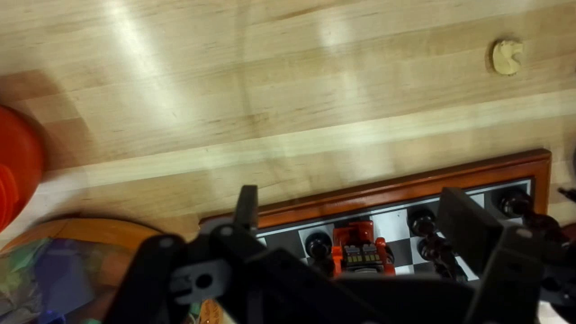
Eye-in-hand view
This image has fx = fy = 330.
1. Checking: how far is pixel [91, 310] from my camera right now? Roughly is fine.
Around 0.29 m
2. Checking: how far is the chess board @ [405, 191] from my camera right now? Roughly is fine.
Around 0.35 m
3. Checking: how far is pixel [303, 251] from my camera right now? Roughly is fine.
Around 0.38 m
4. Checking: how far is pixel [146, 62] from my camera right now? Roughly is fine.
Around 0.32 m
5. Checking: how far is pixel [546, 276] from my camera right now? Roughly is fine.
Around 0.11 m
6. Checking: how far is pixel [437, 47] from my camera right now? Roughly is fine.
Around 0.31 m
